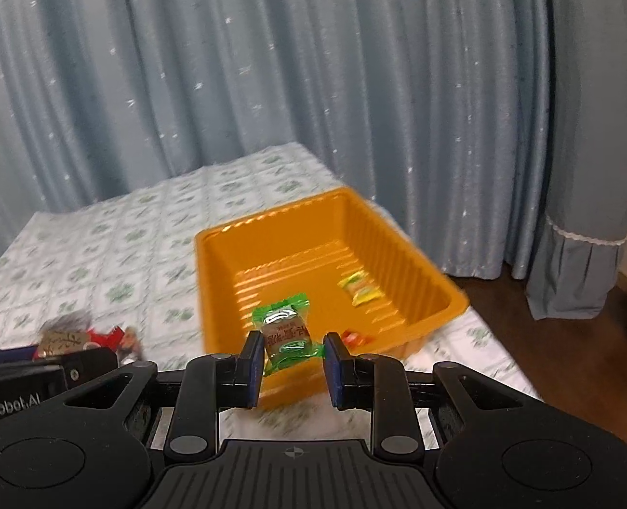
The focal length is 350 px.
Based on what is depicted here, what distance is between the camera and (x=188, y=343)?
0.381m

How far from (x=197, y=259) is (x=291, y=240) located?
0.132 meters

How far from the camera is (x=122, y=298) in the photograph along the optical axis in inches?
18.32

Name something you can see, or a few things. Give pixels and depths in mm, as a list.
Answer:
- green-wrapped candy [285,330]: 147 mm
- wooden floor [549,346]: 1116 mm

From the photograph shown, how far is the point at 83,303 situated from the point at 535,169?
1366 millimetres

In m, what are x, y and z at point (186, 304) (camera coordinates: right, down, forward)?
(-0.160, 0.064, 0.435)

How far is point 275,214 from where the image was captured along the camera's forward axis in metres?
0.463

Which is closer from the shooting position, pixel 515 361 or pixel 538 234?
pixel 515 361

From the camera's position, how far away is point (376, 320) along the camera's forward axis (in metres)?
0.366

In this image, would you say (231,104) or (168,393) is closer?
(168,393)

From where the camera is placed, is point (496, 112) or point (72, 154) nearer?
point (72, 154)

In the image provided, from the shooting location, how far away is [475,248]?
136.9cm

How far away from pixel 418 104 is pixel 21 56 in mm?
1097

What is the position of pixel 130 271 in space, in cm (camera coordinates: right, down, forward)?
(-28.7, 2.7, 51.7)

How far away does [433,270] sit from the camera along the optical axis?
31.3 cm

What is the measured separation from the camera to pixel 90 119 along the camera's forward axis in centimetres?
78.5

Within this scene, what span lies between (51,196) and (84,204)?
0.105m

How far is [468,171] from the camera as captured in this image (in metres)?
1.202
